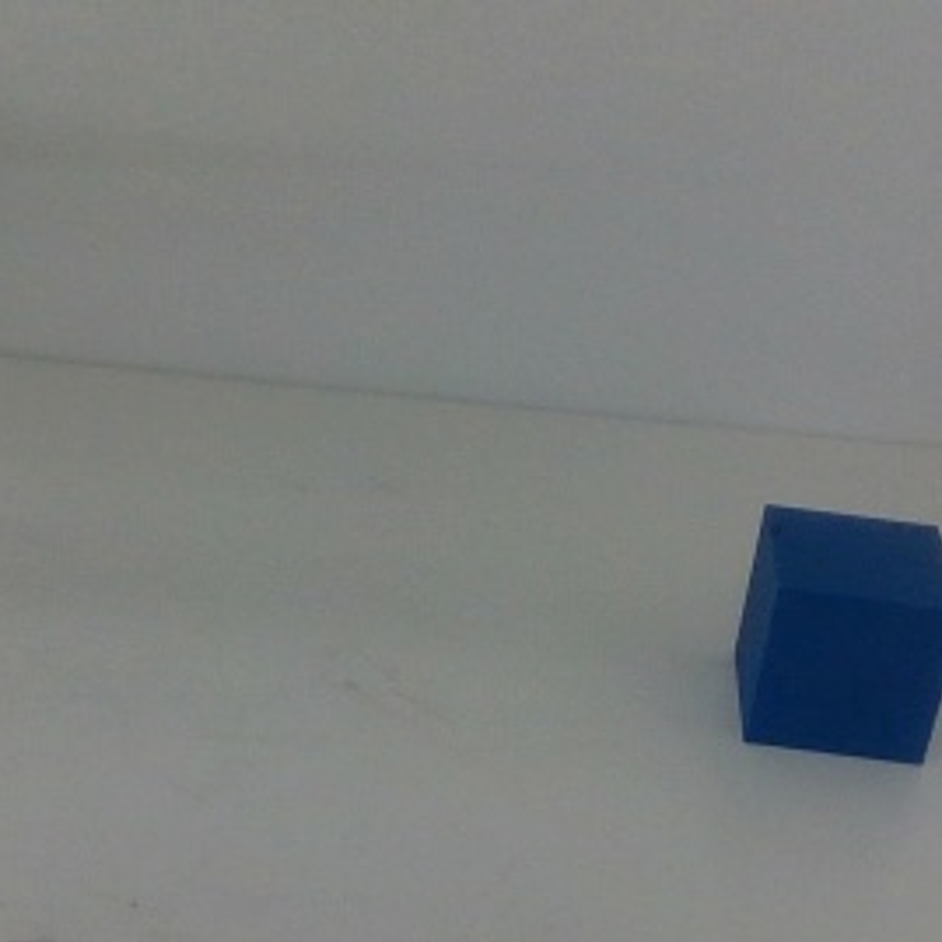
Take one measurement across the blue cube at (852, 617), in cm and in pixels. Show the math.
Real span ≈ 7.0 cm
Endpoints: (835, 755), (865, 518)
Span in the image = √((865 − 835)² + (755 − 518)²) = 239 px
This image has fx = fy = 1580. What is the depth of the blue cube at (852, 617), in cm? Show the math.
Depth = focal length × real span ÷ span in the image = 1580 × 7.0 ÷ 239 = 46.3 cm
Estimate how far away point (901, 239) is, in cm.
62.8
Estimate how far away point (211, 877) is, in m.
0.375
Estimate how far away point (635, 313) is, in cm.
64.2
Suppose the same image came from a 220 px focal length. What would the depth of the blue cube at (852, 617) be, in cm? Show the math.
Depth = focal length × real span ÷ span in the image = 220 × 7.0 ÷ 239 = 6.4 cm
